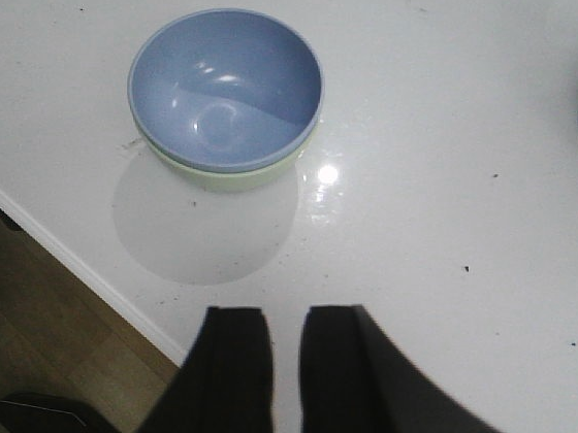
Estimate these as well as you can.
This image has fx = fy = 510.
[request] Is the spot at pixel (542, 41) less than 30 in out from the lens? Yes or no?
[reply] yes
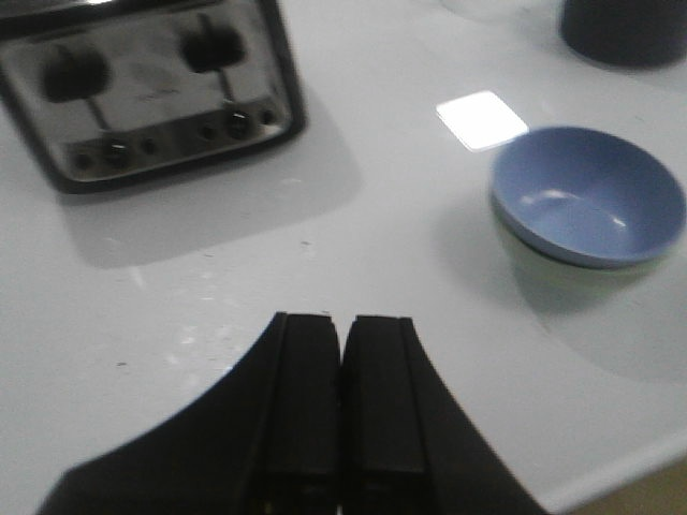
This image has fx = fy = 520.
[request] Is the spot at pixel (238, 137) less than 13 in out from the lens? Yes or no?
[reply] no
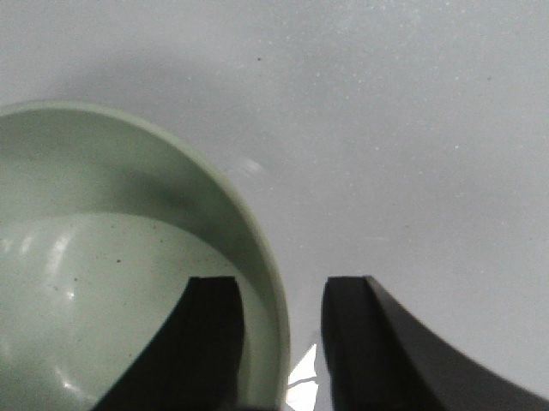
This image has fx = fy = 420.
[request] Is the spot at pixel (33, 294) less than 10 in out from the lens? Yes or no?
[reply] yes
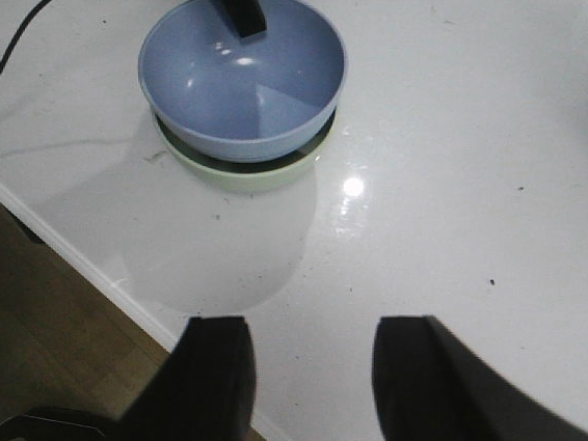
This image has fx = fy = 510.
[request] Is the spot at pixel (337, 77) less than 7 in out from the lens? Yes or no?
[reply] no
